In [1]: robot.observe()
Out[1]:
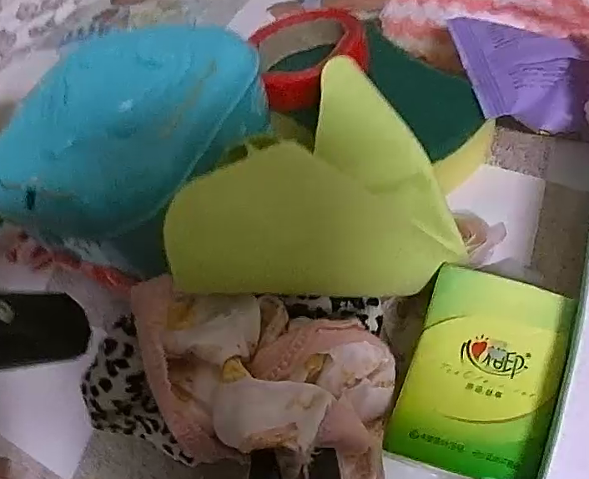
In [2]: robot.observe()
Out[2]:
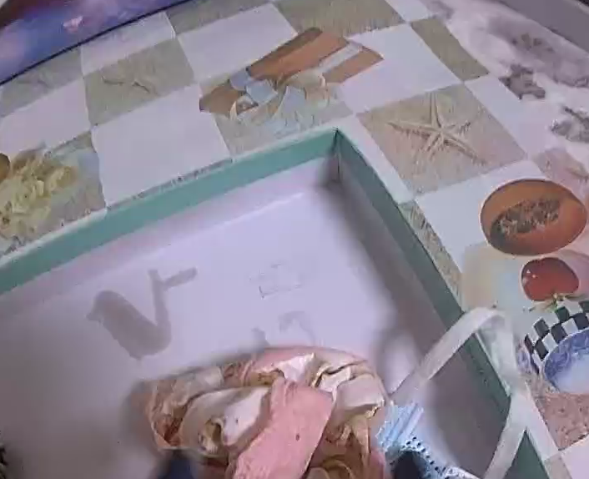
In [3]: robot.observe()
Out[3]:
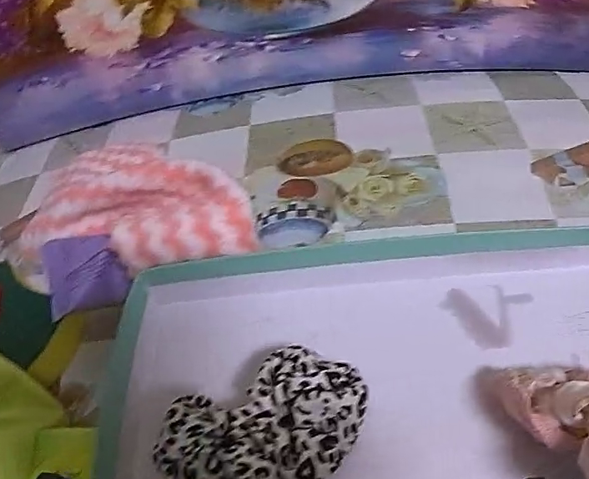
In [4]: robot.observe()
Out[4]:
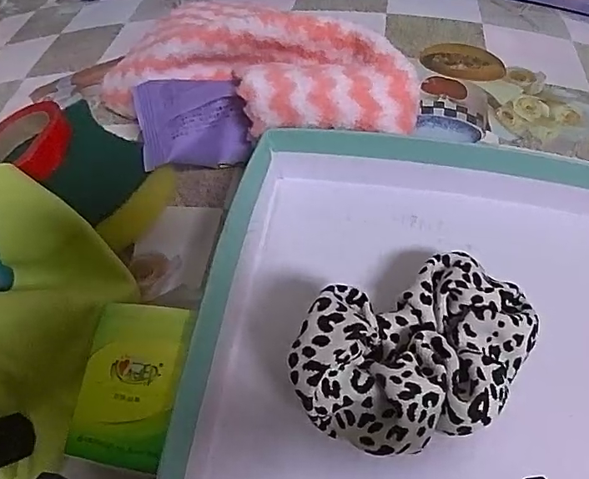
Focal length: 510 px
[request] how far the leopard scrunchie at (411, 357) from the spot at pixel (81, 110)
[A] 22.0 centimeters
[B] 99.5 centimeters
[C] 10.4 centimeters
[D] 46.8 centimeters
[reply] [A] 22.0 centimeters
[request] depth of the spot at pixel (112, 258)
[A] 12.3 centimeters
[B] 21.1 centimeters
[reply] [B] 21.1 centimeters
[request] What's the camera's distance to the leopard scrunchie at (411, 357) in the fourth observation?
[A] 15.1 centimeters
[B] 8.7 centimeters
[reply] [A] 15.1 centimeters
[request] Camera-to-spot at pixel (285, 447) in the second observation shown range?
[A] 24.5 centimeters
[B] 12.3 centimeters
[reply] [B] 12.3 centimeters
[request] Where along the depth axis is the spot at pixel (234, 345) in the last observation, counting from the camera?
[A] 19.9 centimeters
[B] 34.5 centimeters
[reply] [A] 19.9 centimeters
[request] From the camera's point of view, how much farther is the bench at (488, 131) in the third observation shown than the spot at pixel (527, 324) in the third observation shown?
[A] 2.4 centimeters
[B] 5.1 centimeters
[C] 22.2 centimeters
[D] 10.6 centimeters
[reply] [D] 10.6 centimeters
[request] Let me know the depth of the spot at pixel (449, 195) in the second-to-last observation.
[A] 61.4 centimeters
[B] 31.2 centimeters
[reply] [B] 31.2 centimeters
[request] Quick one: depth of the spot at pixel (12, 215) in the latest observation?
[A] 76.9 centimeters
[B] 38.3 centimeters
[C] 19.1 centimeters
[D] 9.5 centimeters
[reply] [C] 19.1 centimeters
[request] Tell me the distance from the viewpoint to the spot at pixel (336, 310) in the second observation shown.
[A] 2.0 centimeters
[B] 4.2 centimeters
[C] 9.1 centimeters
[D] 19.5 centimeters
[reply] [D] 19.5 centimeters
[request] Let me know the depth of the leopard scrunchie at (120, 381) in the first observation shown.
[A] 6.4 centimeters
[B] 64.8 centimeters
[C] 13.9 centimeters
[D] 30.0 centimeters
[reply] [C] 13.9 centimeters
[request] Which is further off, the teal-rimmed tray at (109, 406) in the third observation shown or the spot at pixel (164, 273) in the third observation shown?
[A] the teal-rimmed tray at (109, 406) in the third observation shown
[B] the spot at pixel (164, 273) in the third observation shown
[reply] [B] the spot at pixel (164, 273) in the third observation shown
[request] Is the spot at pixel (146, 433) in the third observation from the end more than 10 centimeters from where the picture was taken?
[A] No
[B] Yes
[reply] [B] Yes
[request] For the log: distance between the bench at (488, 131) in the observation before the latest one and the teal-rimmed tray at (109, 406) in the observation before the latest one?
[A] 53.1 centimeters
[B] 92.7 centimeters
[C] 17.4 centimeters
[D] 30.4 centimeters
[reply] [D] 30.4 centimeters
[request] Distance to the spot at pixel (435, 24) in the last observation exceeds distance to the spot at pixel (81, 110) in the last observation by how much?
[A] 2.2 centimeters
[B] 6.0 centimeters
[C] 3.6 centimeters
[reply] [B] 6.0 centimeters
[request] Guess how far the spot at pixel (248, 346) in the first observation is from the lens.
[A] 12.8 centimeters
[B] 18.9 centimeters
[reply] [A] 12.8 centimeters
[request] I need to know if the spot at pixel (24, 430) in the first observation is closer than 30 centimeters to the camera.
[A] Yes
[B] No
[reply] [A] Yes
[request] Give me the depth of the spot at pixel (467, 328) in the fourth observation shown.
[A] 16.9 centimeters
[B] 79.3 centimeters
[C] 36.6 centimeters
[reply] [A] 16.9 centimeters
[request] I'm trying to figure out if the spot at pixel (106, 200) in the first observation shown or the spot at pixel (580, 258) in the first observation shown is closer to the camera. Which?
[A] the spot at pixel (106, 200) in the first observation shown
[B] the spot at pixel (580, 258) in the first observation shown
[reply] [A] the spot at pixel (106, 200) in the first observation shown
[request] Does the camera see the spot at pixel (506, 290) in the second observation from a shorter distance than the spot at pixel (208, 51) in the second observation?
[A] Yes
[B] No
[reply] [A] Yes
